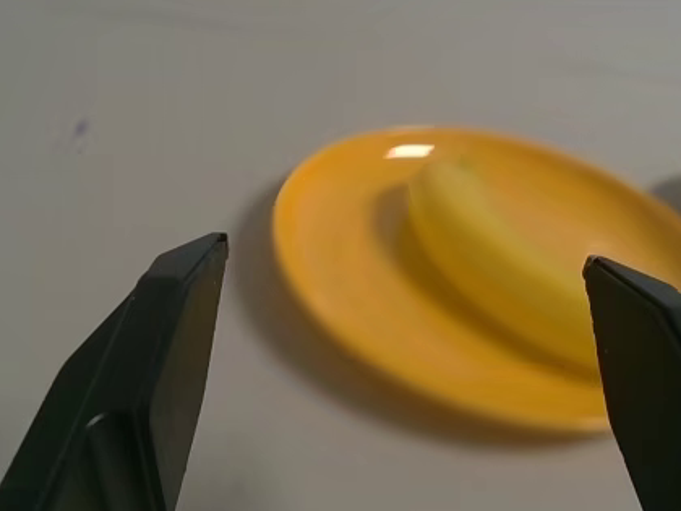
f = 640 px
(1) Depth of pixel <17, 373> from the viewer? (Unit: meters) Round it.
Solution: 0.21 meters.
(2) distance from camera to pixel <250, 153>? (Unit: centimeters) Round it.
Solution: 32 centimeters.
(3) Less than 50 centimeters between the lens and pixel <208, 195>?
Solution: Yes.
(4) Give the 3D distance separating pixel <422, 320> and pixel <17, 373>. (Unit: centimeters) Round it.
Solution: 14 centimeters.
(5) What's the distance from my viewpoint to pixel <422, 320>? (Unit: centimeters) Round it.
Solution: 24 centimeters.
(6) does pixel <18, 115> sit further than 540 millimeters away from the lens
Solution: No.
